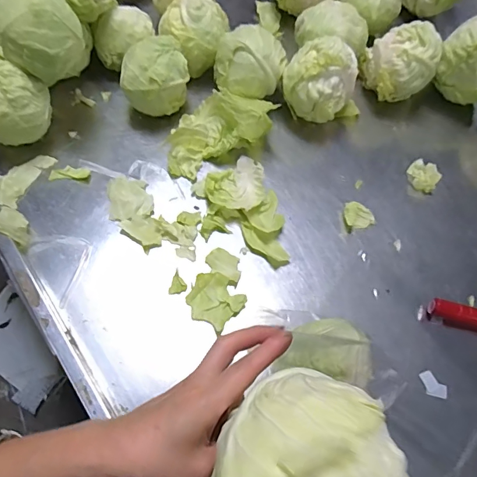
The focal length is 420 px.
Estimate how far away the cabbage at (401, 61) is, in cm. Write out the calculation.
Opposite edges: (362, 59), (440, 59)
Physical size ≈ 12.5 cm
Size in pixels = 440 - 362 = 78 px
Depth = focal length · physical size / size in pixels = 420 · 12.5 / 78 = 67.3 cm
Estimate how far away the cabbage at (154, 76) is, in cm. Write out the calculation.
Opposite edges: (154, 35), (154, 117)
Physical size ≈ 13.2 cm
Size in pixels = 117 - 35 = 82 px
Depth = focal length · physical size / size in pixels = 420 · 13.2 / 82 = 67.6 cm
